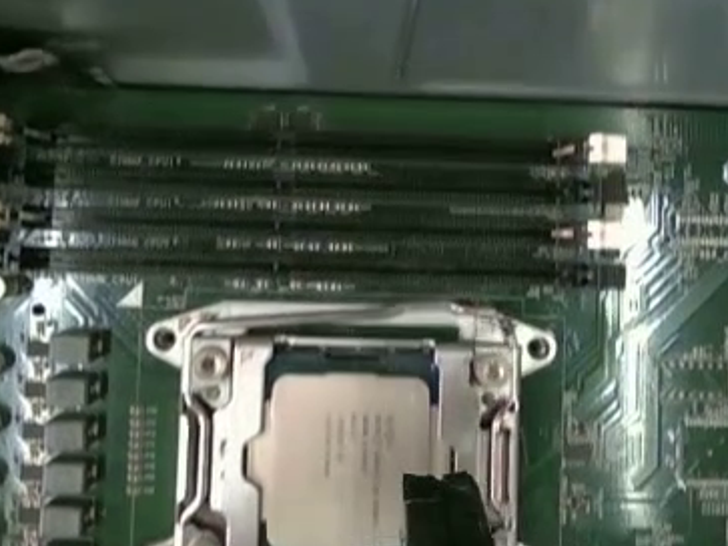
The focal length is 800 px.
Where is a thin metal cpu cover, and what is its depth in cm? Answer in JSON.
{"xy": [311, 404], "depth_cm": 19.1}
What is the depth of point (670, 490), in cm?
20.2
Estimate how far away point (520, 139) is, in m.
0.203
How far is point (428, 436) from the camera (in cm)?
19.2
